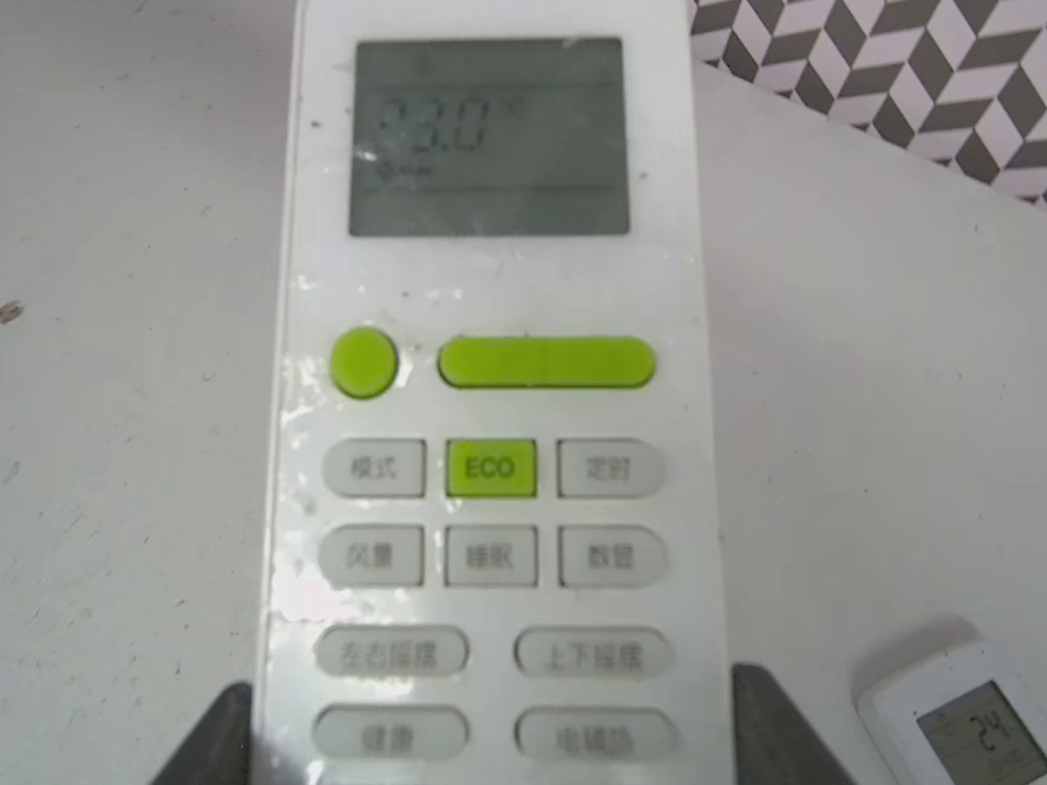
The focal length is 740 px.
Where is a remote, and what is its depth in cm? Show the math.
Location: (491, 413)
Edges: (269, 456), (714, 442)
Apparent span = √((714 - 269)² + (456 - 442)²) = 445 px
True span ≈ 5.4 cm
Depth = focal length × true span / apparent span = 740 × 5.4 / 445 = 9.0 cm
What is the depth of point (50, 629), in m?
0.25
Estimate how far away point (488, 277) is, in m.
0.09
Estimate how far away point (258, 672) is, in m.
0.09
